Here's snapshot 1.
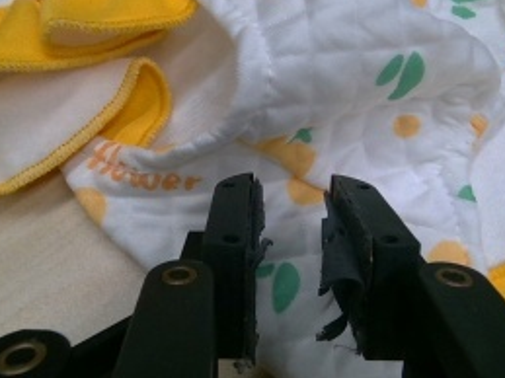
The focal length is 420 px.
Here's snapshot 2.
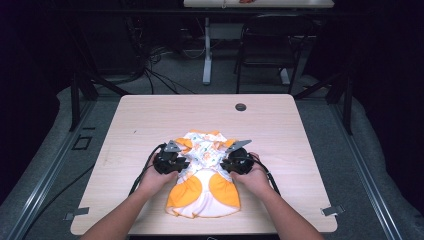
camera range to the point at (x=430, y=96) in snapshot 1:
4 in
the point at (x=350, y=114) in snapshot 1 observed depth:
4 in
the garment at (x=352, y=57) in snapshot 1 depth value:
4 in
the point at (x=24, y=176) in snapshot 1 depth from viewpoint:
4 in
